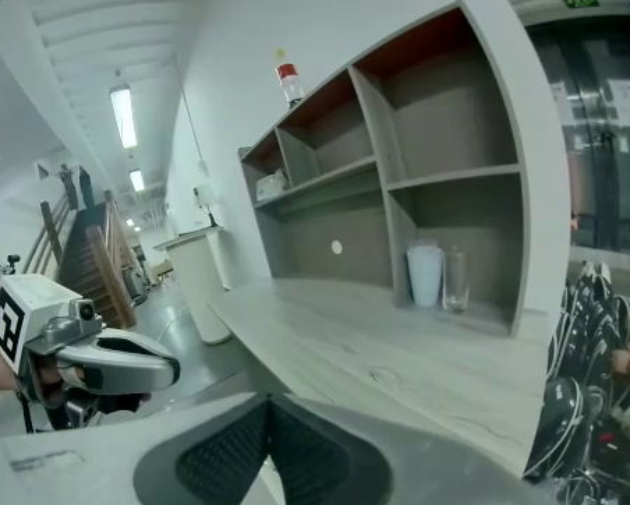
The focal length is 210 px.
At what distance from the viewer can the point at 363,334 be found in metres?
0.420

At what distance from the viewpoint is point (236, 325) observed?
54.6cm

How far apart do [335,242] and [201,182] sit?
164.2 cm

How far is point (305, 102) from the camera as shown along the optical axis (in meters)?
0.535

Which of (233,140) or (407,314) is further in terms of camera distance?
(233,140)

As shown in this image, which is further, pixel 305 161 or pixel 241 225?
pixel 241 225

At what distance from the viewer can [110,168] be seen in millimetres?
2525

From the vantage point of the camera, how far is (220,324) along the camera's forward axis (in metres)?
1.263

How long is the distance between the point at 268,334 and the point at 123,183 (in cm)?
458.3

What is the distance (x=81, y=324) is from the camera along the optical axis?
0.121 metres

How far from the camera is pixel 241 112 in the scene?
0.974 metres

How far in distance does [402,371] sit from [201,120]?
1.952 meters

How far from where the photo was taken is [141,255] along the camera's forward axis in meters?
3.101

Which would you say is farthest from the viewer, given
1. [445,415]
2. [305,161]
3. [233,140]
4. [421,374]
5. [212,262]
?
[212,262]

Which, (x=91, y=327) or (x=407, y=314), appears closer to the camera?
(x=91, y=327)

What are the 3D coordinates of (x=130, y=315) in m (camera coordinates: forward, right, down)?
(1.809, -2.158, 0.691)

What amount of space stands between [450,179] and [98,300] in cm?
330.0

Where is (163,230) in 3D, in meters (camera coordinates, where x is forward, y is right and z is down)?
(3.348, -2.796, -0.503)

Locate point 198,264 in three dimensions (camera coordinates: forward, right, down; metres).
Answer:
(1.189, -0.724, 0.058)

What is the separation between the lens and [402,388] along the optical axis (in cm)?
26.3

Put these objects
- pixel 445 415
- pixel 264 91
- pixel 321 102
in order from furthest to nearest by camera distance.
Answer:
pixel 264 91 → pixel 321 102 → pixel 445 415

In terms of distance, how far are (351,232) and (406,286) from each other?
0.274 meters

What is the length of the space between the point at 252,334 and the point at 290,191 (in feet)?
1.504
